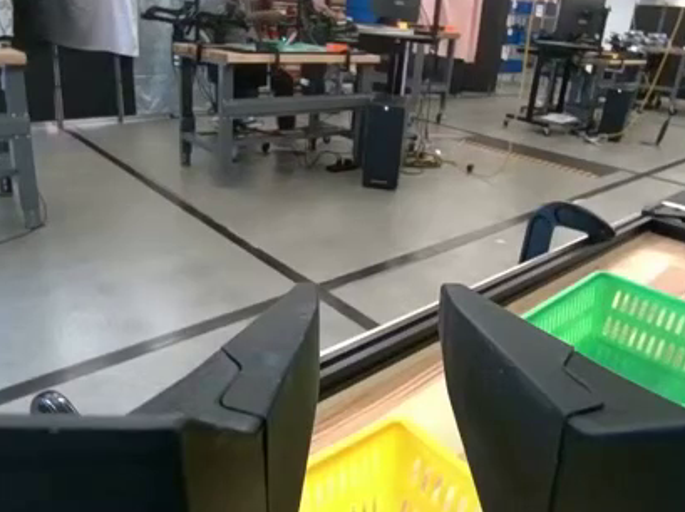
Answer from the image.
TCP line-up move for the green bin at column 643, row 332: 24 cm right and 18 cm down
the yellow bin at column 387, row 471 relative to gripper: 1 cm right, 15 cm down and 11 cm forward
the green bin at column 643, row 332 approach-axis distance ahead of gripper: 28 cm
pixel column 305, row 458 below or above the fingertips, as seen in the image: below
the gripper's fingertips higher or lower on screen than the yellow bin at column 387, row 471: higher
